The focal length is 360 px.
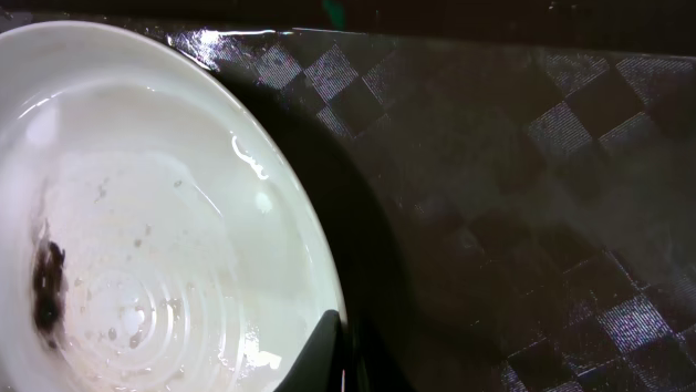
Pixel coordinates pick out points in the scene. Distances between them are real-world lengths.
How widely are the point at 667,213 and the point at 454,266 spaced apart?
0.171 feet

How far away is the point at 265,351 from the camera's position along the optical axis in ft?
0.374

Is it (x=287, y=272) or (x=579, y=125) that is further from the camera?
(x=287, y=272)

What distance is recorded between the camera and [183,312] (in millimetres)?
120

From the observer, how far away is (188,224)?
11.8cm

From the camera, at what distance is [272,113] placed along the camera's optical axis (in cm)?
10.9

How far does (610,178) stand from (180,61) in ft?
0.395

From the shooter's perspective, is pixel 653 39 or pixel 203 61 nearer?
pixel 653 39

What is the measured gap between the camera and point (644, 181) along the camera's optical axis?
0.087 metres

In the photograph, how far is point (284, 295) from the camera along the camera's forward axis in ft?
0.364

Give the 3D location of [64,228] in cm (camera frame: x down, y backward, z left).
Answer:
(1.2, -13.0, 10.4)

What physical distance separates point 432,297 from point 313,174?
5.0 cm

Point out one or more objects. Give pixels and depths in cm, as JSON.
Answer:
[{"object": "tray", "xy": [527, 196], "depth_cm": 9.4}, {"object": "plate", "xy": [141, 218], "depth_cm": 12.1}]

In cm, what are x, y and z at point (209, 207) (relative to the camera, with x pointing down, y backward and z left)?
(0.4, -11.6, 4.5)

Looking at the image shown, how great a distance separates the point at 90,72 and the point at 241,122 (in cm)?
5.9

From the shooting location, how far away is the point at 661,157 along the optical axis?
86mm

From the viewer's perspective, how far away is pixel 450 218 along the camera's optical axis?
3.92 inches
